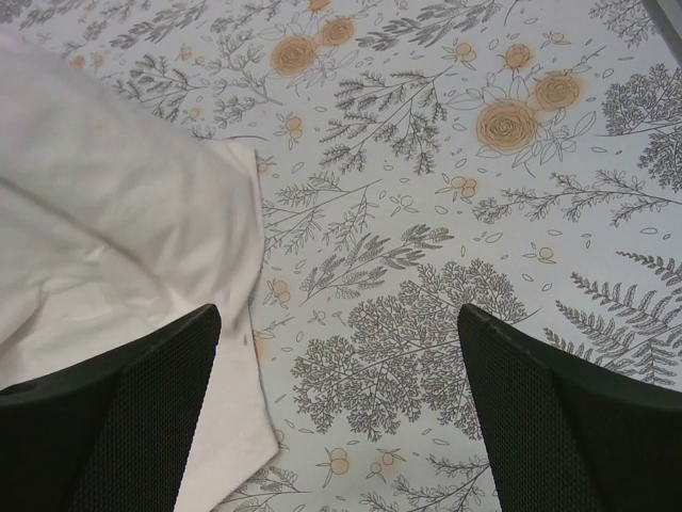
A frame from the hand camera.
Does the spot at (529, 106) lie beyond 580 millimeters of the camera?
no
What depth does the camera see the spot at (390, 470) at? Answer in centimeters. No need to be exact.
25 centimeters
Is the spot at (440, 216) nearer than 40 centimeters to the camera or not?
yes
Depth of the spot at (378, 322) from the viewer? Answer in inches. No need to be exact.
11 inches
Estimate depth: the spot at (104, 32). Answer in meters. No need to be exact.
0.41 meters
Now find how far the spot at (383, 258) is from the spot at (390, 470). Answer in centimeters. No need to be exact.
13 centimeters
